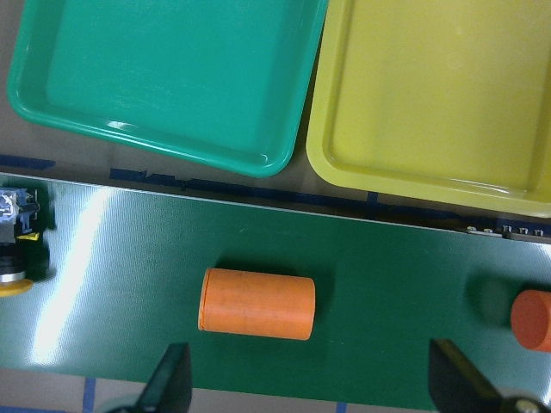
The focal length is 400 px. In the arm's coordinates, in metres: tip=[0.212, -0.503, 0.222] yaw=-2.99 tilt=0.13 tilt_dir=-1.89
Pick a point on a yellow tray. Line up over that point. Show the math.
Yellow tray: pixel (344, 168)
Going straight down, the gripper lands at: (284, 288)
Error right in the picture ≈ 0.062 m
Error up in the picture ≈ 0.093 m
Picture right, in the arm's axes = (cos(yaw), sin(yaw)) = (cos(-2.99), sin(-2.99)) = (-0.989, -0.151)
Picture up, in the arm's axes = (-sin(yaw), cos(yaw)) = (0.151, -0.989)
Move = error right × picture right + error up × picture up = 0.062 × (-0.989, -0.151) + 0.093 × (0.151, -0.989) = (-0.047, -0.101) m
Goal = tip + move = (0.212, -0.503) + (-0.047, -0.101) = (0.165, -0.604) m
Length of the move = √((-0.047)² + (-0.101)²) = 0.111 m
Lined up before moving (within 0.02 m)? 0.111 ≥ 0.02, so no
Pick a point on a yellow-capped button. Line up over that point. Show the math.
Yellow-capped button: pixel (17, 249)
Going straight down, the gripper lands at: (284, 288)
Error right in the picture ≈ -0.195 m
Error up in the picture ≈ 0.032 m
Picture right, in the arm's axes = (cos(yaw), sin(yaw)) = (cos(-2.99), sin(-2.99)) = (-0.989, -0.151)
Picture up, in the arm's axes = (-sin(yaw), cos(yaw)) = (0.151, -0.989)
Move = error right × picture right + error up × picture up = -0.195 × (-0.989, -0.151) + 0.032 × (0.151, -0.989) = (0.198, -0.002) m
Goal = tip + move = (0.212, -0.503) + (0.198, -0.002) = (0.410, -0.505) m
Length of the move = √(0.198² + (-0.002)²) = 0.198 m
Lined up before moving (within 0.02 m)? 0.198 ≥ 0.02, so no
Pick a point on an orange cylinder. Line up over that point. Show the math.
Orange cylinder: pixel (256, 303)
Going straight down, the gripper lands at: (284, 288)
Error right in the picture ≈ -0.021 m
Error up in the picture ≈ -0.009 m
Picture right, in the arm's axes = (cos(yaw), sin(yaw)) = (cos(-2.99), sin(-2.99)) = (-0.989, -0.151)
Picture up, in the arm's axes = (-sin(yaw), cos(yaw)) = (0.151, -0.989)
Move = error right × picture right + error up × picture up = -0.021 × (-0.989, -0.151) + (-0.009) × (0.151, -0.989) = (0.019, 0.012) m
Goal = tip + move = (0.212, -0.503) + (0.019, 0.012) = (0.231, -0.491) m
Length of the move = √(0.019² + 0.012²) = 0.022 m
Lined up before moving (within 0.02 m)? 0.022 ≥ 0.02, so no
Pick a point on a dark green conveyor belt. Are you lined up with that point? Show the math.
Dark green conveyor belt: pixel (387, 259)
Going straight down, the gripper lands at: (284, 288)
Error right in the picture ≈ 0.085 m
Error up in the picture ≈ 0.015 m
Picture right, in the arm's axes = (cos(yaw), sin(yaw)) = (cos(-2.99), sin(-2.99)) = (-0.989, -0.151)
Picture up, in the arm's axes = (-sin(yaw), cos(yaw)) = (0.151, -0.989)
Move = error right × picture right + error up × picture up = 0.085 × (-0.989, -0.151) + 0.015 × (0.151, -0.989) = (-0.082, -0.028) m
Goal = tip + move = (0.212, -0.503) + (-0.082, -0.028) = (0.130, -0.531) m
Length of the move = √((-0.082)² + (-0.028)²) = 0.087 m
Lined up (within 0.02 m)? 0.087 ≥ 0.02, so no
